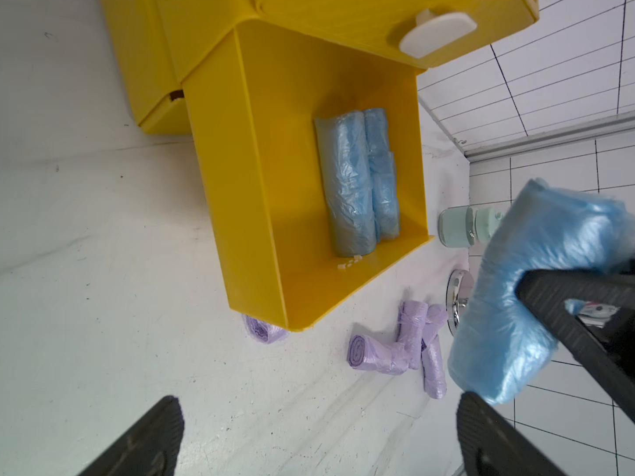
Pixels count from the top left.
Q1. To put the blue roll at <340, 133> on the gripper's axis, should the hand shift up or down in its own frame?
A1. up

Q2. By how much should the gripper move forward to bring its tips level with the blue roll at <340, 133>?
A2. about 175 mm

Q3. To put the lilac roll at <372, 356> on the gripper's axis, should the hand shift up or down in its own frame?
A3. down

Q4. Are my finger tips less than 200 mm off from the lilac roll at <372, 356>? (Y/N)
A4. N

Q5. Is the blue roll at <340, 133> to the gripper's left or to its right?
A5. right

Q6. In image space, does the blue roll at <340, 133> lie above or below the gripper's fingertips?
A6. above

